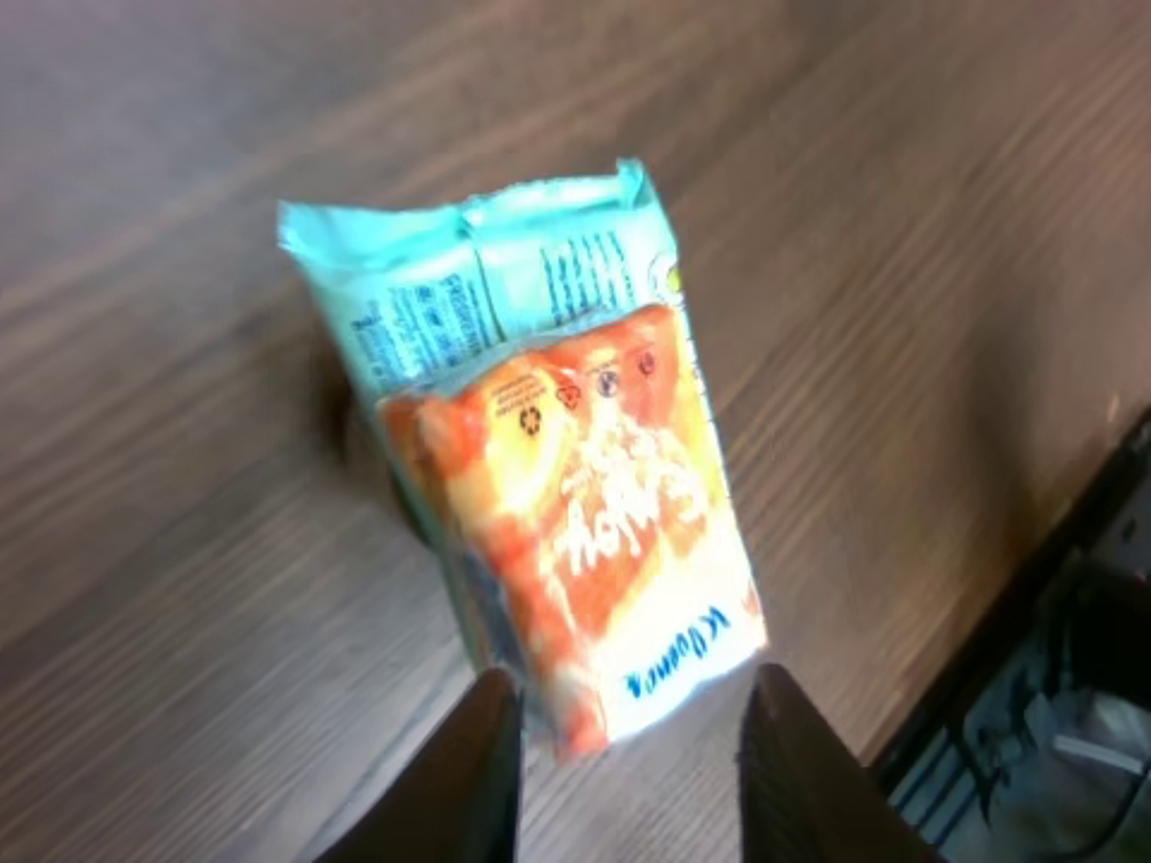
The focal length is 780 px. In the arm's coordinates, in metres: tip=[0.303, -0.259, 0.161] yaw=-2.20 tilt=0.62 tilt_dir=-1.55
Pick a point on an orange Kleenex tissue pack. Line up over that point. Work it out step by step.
Orange Kleenex tissue pack: pixel (550, 435)
Where the gripper would land: (480, 603)
Gap right in the image ≈ 0.010 m
Gap up in the image ≈ 0.031 m
Image right, in the arm's axes = (cos(yaw), sin(yaw)) = (cos(-2.20), sin(-2.20)) = (-0.589, -0.808)
Image up, in the arm's axes = (-sin(yaw), cos(yaw)) = (0.808, -0.589)
Move = gap right × image right + gap up × image up = 0.010 × (-0.589, -0.808) + 0.031 × (0.808, -0.589) = (0.019, -0.026) m
New position = tip + move = (0.303, -0.259) + (0.019, -0.026) = (0.322, -0.285) m
Distance to move = √(0.019² + (-0.026)²) = 0.032 m
Lined up to begin with (within 0.02 m)? 0.032 ≥ 0.02, so no
